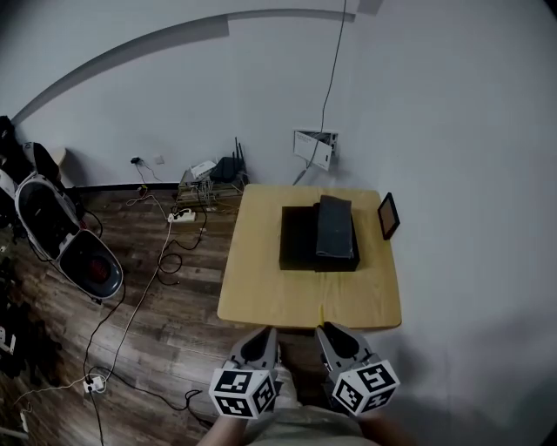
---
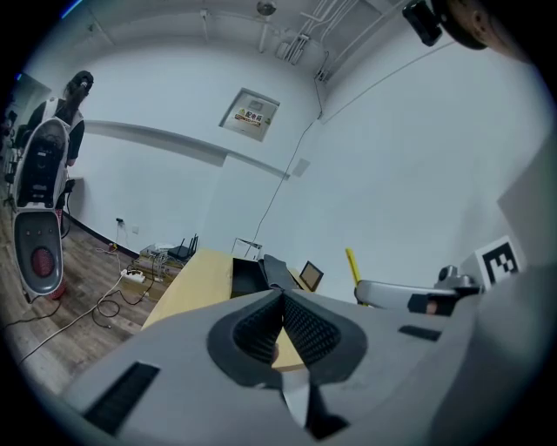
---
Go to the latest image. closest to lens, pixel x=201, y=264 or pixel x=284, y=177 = pixel x=201, y=264
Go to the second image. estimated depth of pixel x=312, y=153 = 46 inches
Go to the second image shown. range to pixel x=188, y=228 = 48 inches
